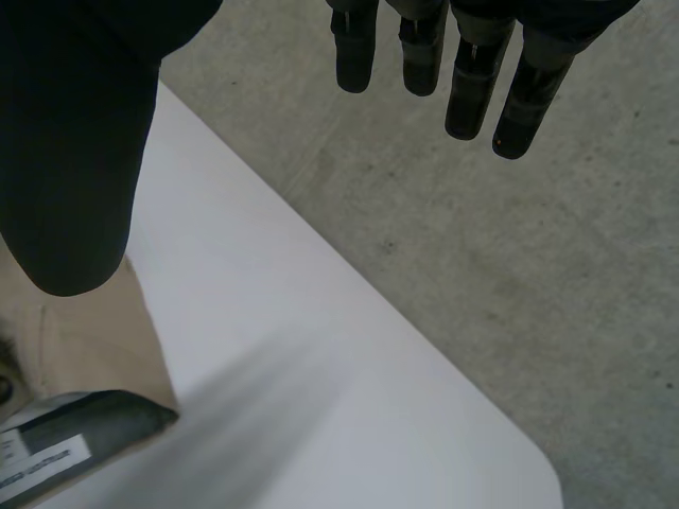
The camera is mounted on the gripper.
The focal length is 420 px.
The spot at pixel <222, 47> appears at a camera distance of seventy-eight centimetres.
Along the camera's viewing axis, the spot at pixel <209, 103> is eighty-one centimetres out.
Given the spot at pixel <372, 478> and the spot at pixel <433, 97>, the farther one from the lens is the spot at pixel <433, 97>.
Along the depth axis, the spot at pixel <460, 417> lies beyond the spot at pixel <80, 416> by thirty centimetres.
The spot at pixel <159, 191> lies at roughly fifty-four centimetres from the camera.
